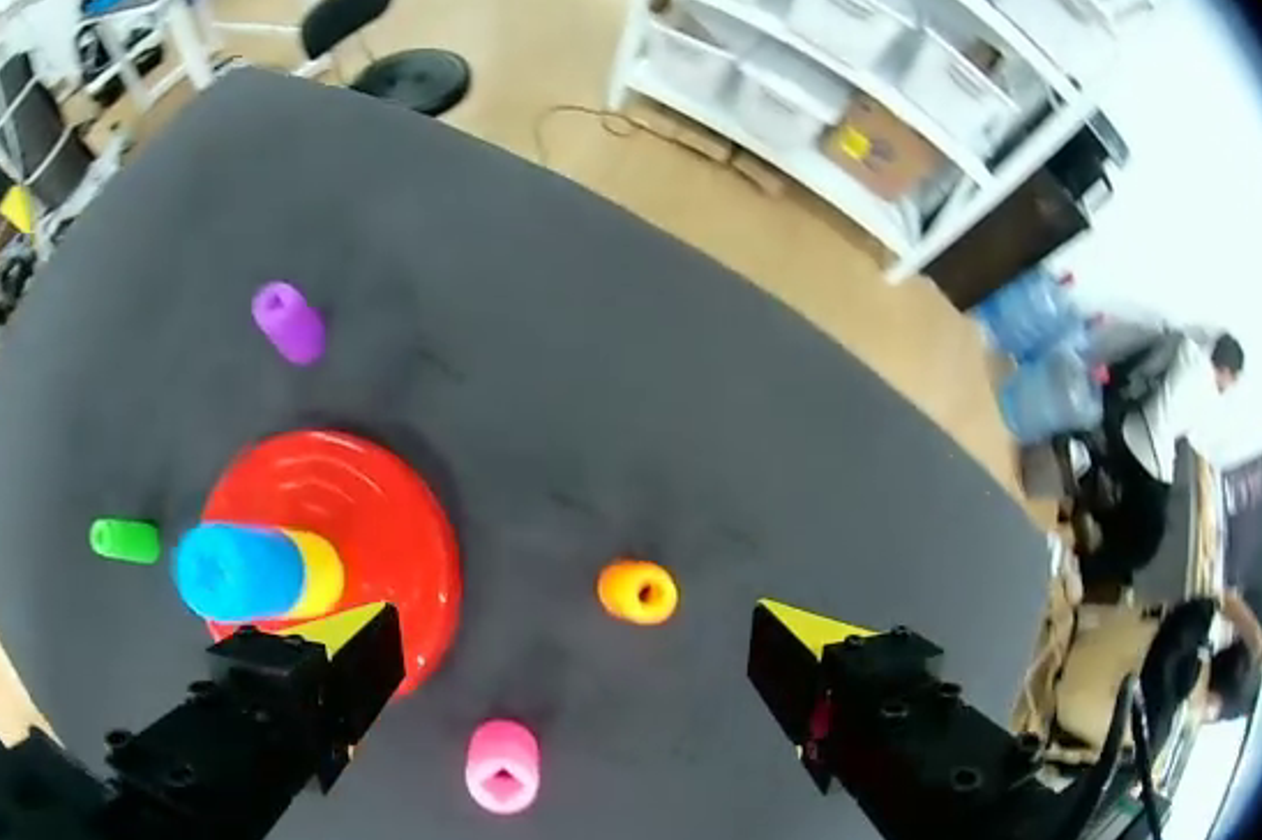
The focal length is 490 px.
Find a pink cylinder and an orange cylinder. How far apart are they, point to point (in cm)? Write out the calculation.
Pink cylinder: at (506, 748), depth ~ 21.0 cm
Orange cylinder: at (637, 591), depth ~ 22.9 cm
Difference across the image ~ 10.6 cm
Depth difference = 22.9 - 21.0 = 1.9 cm
Straight-line distance = sqrt(difference across the image**2 + depth difference**2) = sqrt(10.6**2 + 1.9**2) = 10.8 cm
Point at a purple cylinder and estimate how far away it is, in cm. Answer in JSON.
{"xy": [289, 321], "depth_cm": 24.5}
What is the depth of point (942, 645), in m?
0.29
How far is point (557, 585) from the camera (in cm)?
27.4
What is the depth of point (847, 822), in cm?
24.5
